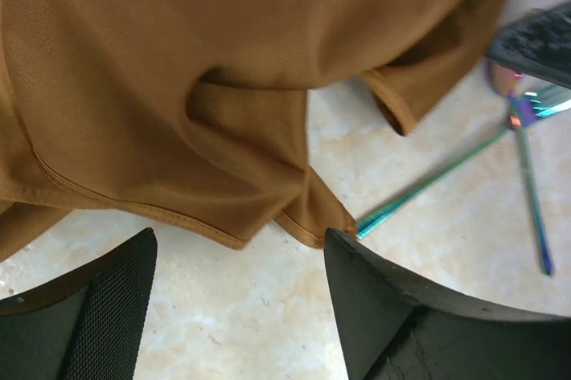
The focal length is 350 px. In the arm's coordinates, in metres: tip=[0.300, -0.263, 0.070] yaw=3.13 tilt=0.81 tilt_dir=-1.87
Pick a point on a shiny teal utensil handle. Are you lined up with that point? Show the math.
Shiny teal utensil handle: pixel (371, 221)
Going straight down, the gripper lands at: (221, 223)
Error right in the image ≈ 0.105 m
Error up in the image ≈ -0.007 m
Image right, in the arm's axes = (cos(yaw), sin(yaw)) = (cos(3.13), sin(3.13)) = (-1.000, 0.012)
Image up, in the arm's axes = (-sin(yaw), cos(yaw)) = (-0.012, -1.000)
Move = error right · image right + error up · image up = 0.105 · (-1.000, 0.012) + (-0.007) · (-0.012, -1.000) = (-0.105, 0.008) m
Goal = tip + move = (0.300, -0.263) + (-0.105, 0.008) = (0.195, -0.255) m
Distance to move = √((-0.105)² + 0.008²) = 0.105 m
Lined up (within 0.02 m)? 0.105 ≥ 0.02, so no
